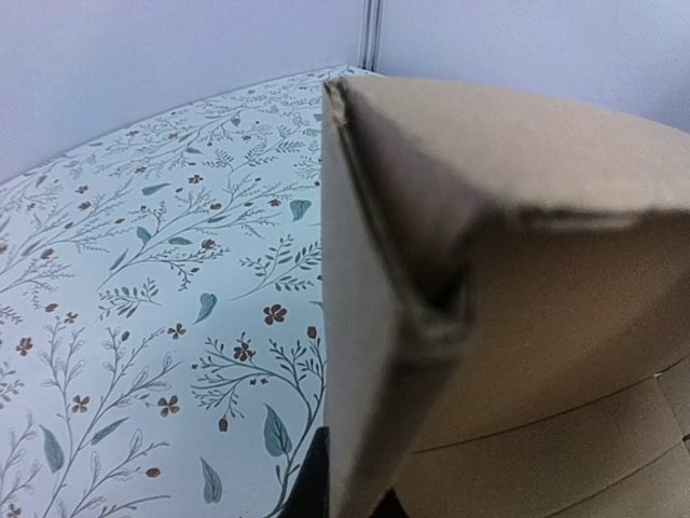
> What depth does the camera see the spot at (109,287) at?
Around 0.25m
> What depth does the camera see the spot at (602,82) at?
Around 0.46m
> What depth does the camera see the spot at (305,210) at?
Around 0.33m
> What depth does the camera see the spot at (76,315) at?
Around 0.22m
